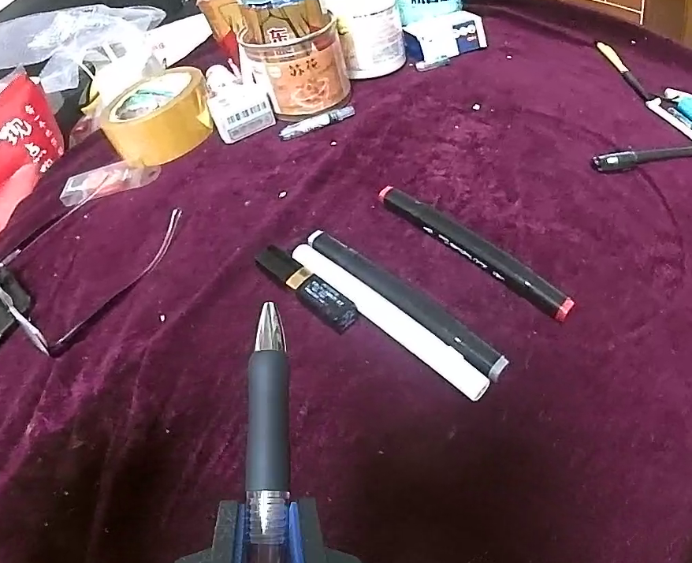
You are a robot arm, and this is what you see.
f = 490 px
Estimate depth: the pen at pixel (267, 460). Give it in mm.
Roughly 113 mm.
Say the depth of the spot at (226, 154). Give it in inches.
About 16.1 in.
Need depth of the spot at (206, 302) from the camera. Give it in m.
It's 0.303 m away.
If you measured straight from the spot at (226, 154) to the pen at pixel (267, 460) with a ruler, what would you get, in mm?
Roughly 344 mm in a straight line.
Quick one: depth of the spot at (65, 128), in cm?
Around 98.2 cm.
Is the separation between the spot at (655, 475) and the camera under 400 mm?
Yes
